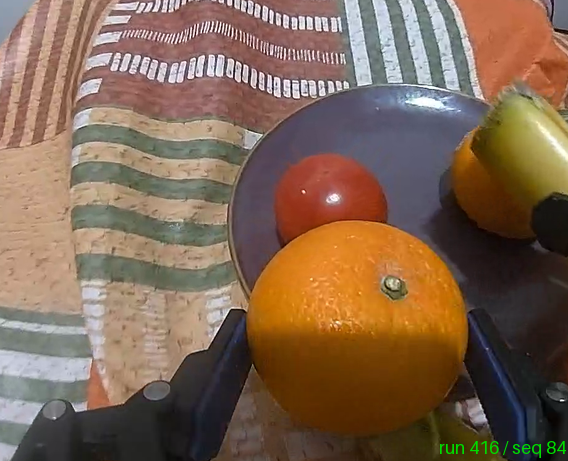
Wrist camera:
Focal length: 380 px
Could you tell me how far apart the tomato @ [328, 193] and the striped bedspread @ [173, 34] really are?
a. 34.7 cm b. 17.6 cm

b

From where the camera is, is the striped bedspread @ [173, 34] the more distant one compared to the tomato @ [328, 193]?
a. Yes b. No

a

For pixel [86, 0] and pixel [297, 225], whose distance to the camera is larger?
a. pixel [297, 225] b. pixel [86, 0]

b

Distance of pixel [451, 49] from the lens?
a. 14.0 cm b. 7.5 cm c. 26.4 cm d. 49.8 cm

c

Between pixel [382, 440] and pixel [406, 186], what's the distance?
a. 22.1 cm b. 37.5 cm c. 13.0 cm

c

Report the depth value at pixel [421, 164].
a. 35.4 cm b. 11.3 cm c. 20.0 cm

c

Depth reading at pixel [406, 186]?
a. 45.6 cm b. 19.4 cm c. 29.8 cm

b

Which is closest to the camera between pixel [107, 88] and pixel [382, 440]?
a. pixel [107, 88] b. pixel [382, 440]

b

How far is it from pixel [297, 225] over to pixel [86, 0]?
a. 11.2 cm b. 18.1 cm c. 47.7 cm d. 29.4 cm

d

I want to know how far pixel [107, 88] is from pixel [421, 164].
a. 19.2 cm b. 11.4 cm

a

